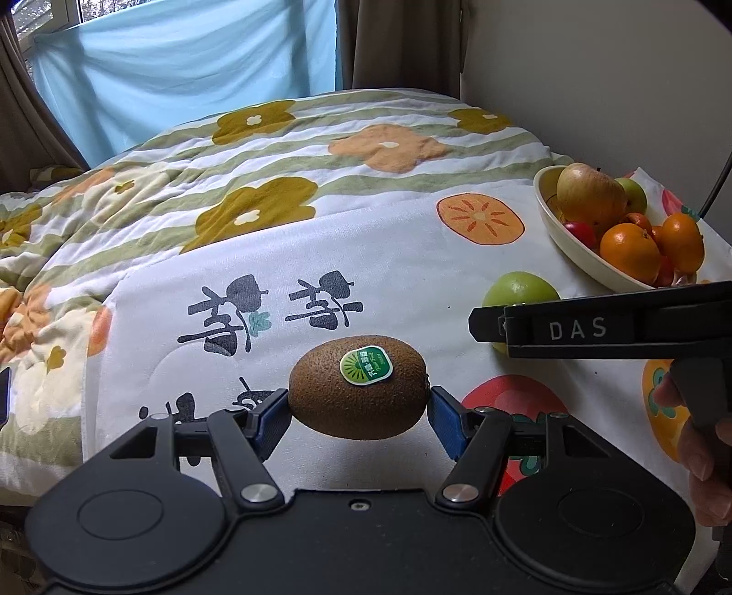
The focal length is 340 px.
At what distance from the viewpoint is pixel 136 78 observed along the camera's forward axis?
0.896 m

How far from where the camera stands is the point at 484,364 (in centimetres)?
20.4

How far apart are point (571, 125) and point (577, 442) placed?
118.5cm

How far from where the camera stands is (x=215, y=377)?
20.1cm

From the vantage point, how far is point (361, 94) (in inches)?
38.99

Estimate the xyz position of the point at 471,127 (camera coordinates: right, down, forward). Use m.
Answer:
(0.334, -0.571, 0.870)

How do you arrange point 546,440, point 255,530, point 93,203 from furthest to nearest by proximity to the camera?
1. point 93,203
2. point 546,440
3. point 255,530

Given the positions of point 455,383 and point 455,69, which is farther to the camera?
point 455,69

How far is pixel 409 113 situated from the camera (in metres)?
0.918

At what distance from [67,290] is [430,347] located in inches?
29.20

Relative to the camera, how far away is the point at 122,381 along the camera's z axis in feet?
0.640

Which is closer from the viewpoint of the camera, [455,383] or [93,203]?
[455,383]

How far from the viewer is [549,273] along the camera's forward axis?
253 mm

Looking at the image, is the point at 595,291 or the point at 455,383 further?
the point at 595,291

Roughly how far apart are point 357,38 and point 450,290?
1.337 m

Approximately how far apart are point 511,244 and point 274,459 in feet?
0.825

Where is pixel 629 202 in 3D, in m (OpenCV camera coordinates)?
(0.291, -0.124, 0.266)

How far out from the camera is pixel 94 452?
0.506ft

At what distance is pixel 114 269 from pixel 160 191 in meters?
0.278

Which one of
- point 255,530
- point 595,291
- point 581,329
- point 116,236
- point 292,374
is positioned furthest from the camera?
point 116,236

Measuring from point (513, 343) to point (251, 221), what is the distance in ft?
1.854

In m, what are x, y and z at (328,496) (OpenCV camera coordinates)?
(-0.006, 0.036, 0.063)

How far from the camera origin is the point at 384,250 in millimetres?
269
